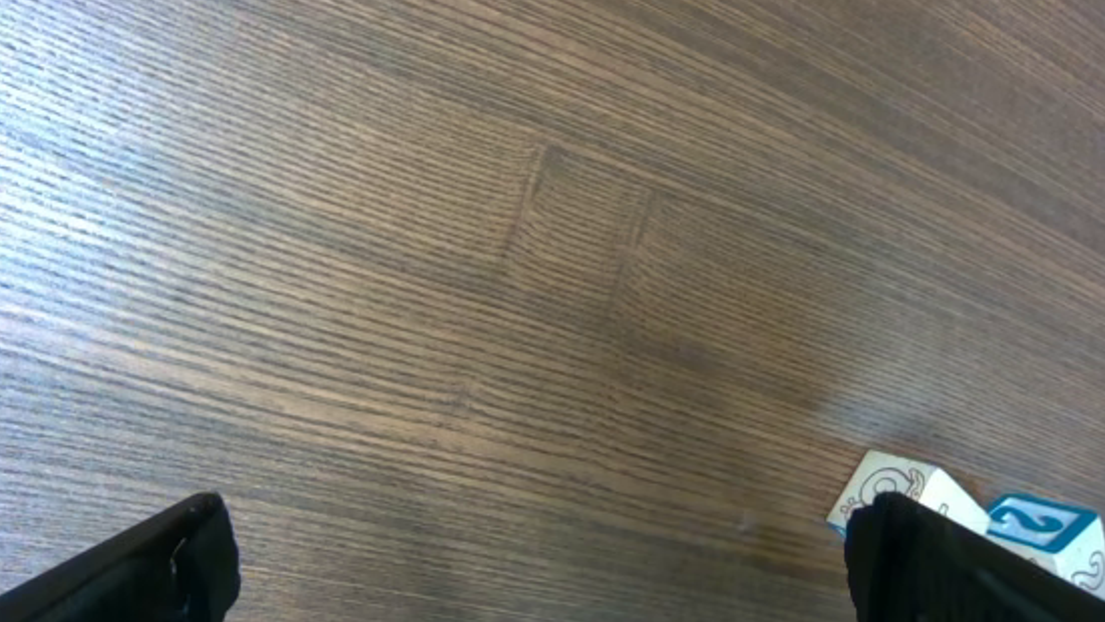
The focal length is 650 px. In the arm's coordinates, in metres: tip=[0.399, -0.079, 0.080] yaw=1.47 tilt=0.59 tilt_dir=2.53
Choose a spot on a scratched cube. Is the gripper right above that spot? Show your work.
Scratched cube: pixel (1047, 530)
Spot straight below the gripper: (448, 434)
Offset right in the image ≈ 0.195 m
Offset up in the image ≈ -0.036 m
Image right, in the arm's axes = (cos(yaw), sin(yaw)) = (cos(1.47), sin(1.47)) = (0.101, 0.995)
Image up, in the arm's axes = (-sin(yaw), cos(yaw)) = (-0.995, 0.101)
Move = offset right × image right + offset up × image up = 0.195 × (0.101, 0.995) + (-0.036) × (-0.995, 0.101) = (0.056, 0.190) m
Target = tip + move = (0.399, -0.079) + (0.056, 0.190) = (0.455, 0.111) m
Length of the move = √(0.056² + 0.190²) = 0.198 m
Lined up (within 0.02 m)? 0.198 ≥ 0.02, so no
